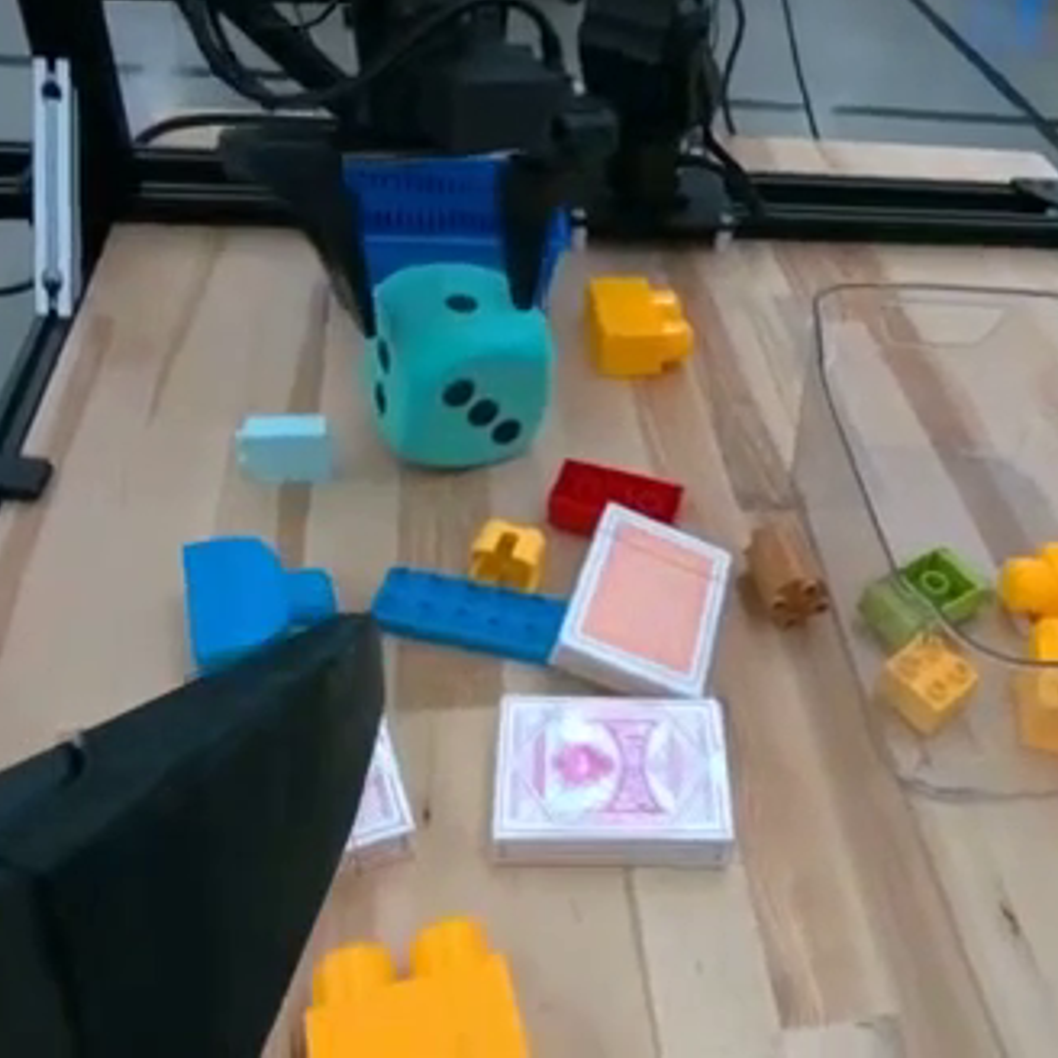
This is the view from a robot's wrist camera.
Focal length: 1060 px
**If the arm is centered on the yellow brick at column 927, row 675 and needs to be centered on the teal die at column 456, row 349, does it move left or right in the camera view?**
Left.

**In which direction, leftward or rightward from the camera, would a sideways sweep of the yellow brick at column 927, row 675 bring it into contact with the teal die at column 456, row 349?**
Leftward.

